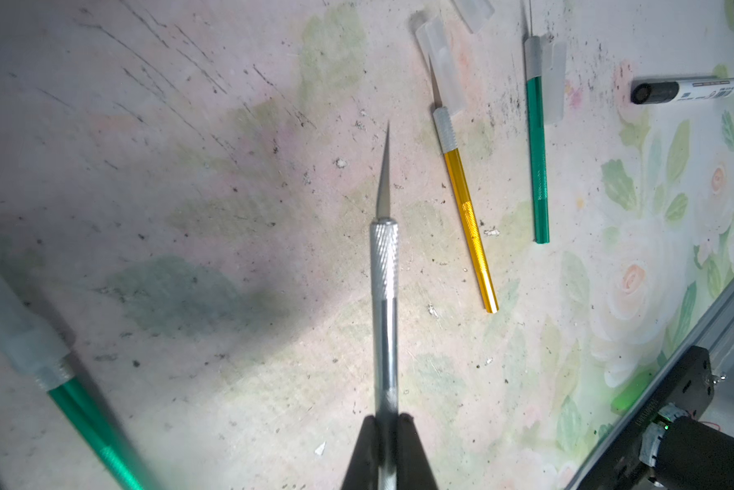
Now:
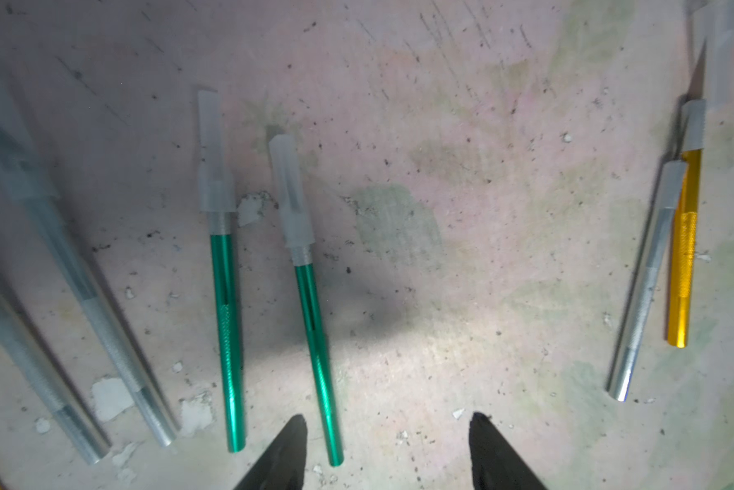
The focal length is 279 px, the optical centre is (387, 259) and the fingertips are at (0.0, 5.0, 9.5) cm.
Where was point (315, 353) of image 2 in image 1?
[121, 470]
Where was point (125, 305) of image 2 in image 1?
out of view
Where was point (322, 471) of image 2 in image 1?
out of view
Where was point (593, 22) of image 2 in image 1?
[329, 51]
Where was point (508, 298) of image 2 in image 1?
[333, 325]
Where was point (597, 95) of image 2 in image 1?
[356, 118]
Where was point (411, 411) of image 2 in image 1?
[269, 470]
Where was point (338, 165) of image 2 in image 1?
[76, 256]
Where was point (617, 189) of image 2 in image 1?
[403, 197]
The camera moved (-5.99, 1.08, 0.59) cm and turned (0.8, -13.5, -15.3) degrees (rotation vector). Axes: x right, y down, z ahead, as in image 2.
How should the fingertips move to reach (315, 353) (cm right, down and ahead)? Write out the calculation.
Same point in image 1: (121, 470)
Lens distortion: small
Without the rotation = (121, 470) rotated by (-0.8, 13.5, 15.3) degrees = (187, 381)
Disparity in x = 187 - 315 = -128 px
Pixels from centre = 187 - 387 = -200 px
Depth = (focal length * move right - pixels from centre * move ahead) / disparity = (279 * (-5.99) - (-200) * 0.59) / (-128) = (-1671.21 - (-118)) / (-128) = -1553.21 / (-128) = 12.1 cm
Right of the camera: about -3.1 cm
Down from the camera: about 3.8 cm
Offset = (right, down, depth) - fingertips = (-3.1, 3.8, 12.1) - (0.0, 5.0, 9.5) = (-3.1, -1.2, 2.6) cm
Would closing now pinch that exact spot? no
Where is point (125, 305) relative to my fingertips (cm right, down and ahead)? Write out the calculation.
Same point in image 1: out of view, so can't triangulate
Depth by eye: about 11.2 cm
Right of the camera = (x - centre x) * depth / focal length = (125 - 387) * 11.2 / 279 = -10.5 cm
Down from the camera = (y - centre y) * depth / focal length = (305 - 259) * 11.2 / 279 = 1.8 cm
Offset = (right, down, depth) - fingertips = (-10.5, 1.8, 11.2) - (0.0, 5.0, 9.5) = (-10.5, -3.2, 1.7) cm
Would closing now pinch that exact spot? no
